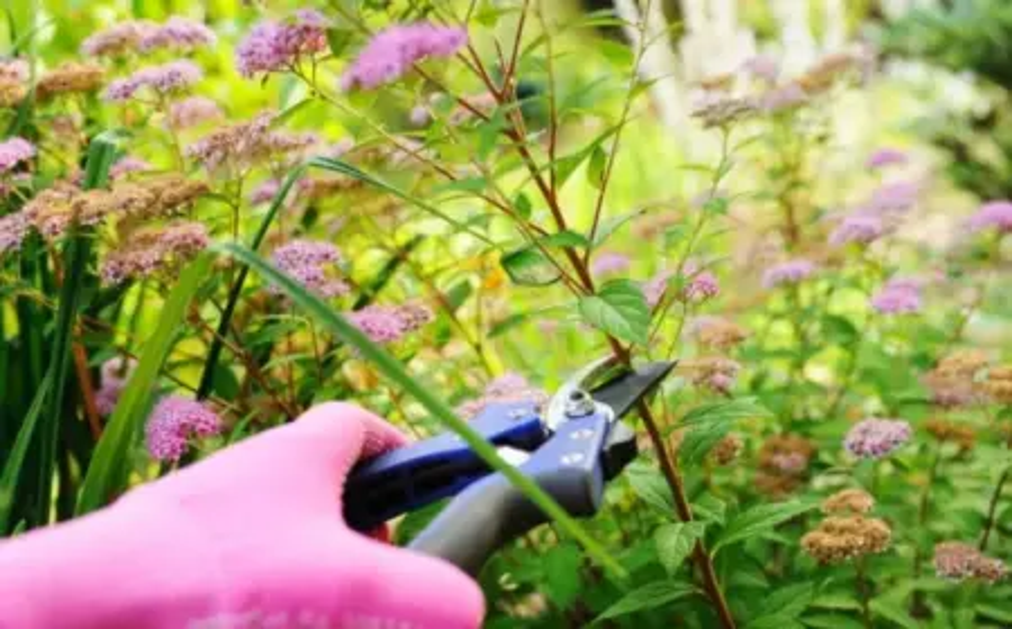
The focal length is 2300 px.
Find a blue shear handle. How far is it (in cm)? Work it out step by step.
Location: (435, 466)
Edge pixels: (345, 511), (538, 416)
Span in the image = √((538 − 345)² + (511 − 416)²) = 215 px
Physical span ≈ 8.9 cm
Distance from the camera = focal length × physical span ÷ span in the image = 2300 × 8.9 ÷ 215 = 95.2 cm
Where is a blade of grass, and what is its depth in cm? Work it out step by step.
Location: (414, 392)
Edge pixels: (221, 243), (621, 567)
Span in the image = √((621 − 221)² + (567 − 243)²) = 515 px
Physical span ≈ 19.1 cm
Distance from the camera = focal length × physical span ÷ span in the image = 2300 × 19.1 ÷ 515 = 85.3 cm
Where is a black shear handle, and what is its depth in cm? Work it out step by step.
Location: (495, 517)
Edge pixels: (414, 549), (585, 481)
Span in the image = √((585 − 414)² + (549 − 481)²) = 184 px
Physical span ≈ 7.1 cm
Distance from the camera = focal length × physical span ÷ span in the image = 2300 × 7.1 ÷ 184 = 88.8 cm
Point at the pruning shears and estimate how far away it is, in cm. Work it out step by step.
Location: (527, 445)
Edge pixels: (356, 529), (673, 367)
Span in the image = √((673 − 356)² + (529 − 367)²) = 356 px
Physical span ≈ 14.7 cm
Distance from the camera = focal length × physical span ÷ span in the image = 2300 × 14.7 ÷ 356 = 95.0 cm
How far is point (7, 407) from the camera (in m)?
1.568
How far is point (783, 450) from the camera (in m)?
1.642
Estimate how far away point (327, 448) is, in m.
0.880
